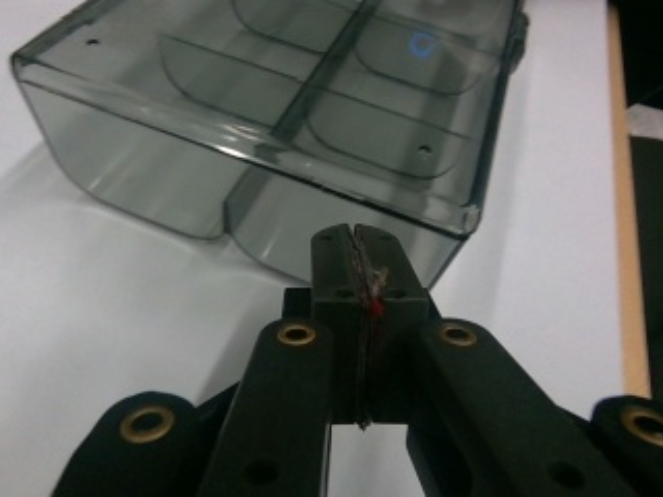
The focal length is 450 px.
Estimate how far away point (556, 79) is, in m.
0.227
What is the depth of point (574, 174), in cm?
18.6
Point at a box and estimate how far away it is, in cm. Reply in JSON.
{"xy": [257, 119], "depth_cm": 17.9}
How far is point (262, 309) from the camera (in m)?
0.133
